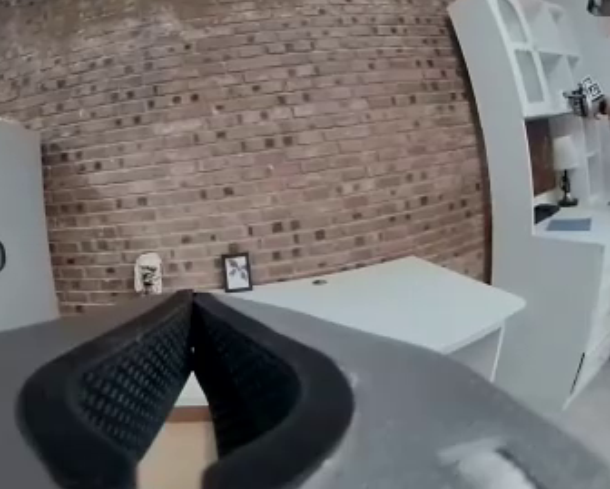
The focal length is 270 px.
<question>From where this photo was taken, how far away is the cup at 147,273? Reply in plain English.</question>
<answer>The cup at 147,273 lies at roughly 92.1cm from the camera.</answer>
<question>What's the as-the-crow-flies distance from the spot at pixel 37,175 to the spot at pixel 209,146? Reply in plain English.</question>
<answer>The straight-line distance between the spot at pixel 37,175 and the spot at pixel 209,146 is 72.5cm.</answer>
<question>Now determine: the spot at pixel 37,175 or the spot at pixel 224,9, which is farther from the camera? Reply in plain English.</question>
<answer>Measured from the camera, the farther of the spot at pixel 37,175 and the spot at pixel 224,9 is the spot at pixel 224,9.</answer>
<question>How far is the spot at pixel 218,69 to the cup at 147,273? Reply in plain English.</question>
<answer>The estimated distance from the cup at 147,273 to the spot at pixel 218,69 is 86.3cm.</answer>
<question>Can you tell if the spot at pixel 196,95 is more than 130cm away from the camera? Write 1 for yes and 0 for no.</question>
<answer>0</answer>
